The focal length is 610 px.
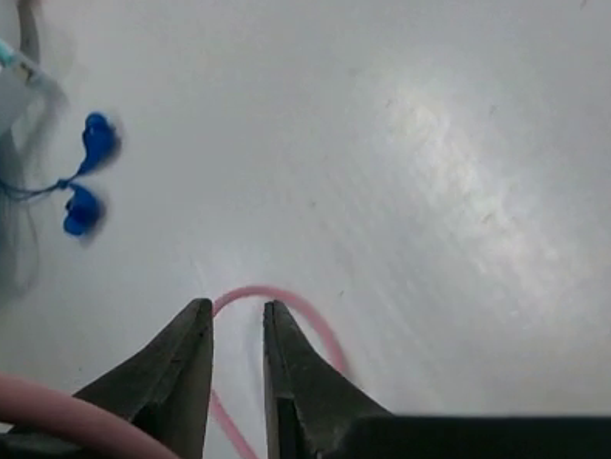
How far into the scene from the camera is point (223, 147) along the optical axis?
277mm

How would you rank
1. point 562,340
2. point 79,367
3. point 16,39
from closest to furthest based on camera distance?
point 562,340 < point 79,367 < point 16,39

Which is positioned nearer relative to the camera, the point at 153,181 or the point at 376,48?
the point at 376,48

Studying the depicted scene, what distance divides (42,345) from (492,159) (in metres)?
0.226

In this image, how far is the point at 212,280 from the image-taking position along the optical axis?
0.261 m

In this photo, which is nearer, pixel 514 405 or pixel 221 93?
pixel 514 405

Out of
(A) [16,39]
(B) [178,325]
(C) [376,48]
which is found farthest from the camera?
(A) [16,39]

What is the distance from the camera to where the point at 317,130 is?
0.259 meters

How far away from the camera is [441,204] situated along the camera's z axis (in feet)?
0.749

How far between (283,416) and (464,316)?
0.482 feet

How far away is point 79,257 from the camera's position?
0.297 metres

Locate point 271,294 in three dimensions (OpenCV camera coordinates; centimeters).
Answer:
(-1.4, 2.7, 24.8)

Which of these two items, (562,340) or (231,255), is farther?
(231,255)

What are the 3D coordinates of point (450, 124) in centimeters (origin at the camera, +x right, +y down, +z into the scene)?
(5.5, -4.0, 23.5)

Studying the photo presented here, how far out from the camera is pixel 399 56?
9.91 inches

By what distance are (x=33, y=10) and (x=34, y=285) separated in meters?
0.179

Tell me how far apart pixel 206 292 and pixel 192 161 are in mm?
64

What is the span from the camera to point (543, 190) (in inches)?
8.47

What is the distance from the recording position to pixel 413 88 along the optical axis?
0.804 feet

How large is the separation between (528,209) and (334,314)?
7.9 centimetres

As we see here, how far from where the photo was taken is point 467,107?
0.768ft

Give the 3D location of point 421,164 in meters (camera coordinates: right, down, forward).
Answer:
(0.044, -0.025, 0.236)

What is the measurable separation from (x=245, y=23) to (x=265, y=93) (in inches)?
1.64
